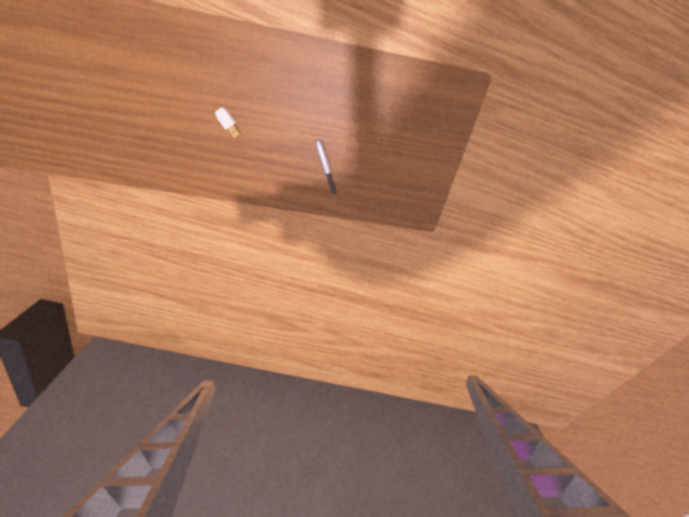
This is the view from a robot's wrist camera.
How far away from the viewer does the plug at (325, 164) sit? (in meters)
~0.372 m
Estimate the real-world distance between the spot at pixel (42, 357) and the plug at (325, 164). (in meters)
~1.763 m
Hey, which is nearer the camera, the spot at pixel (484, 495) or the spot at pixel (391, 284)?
the spot at pixel (391, 284)
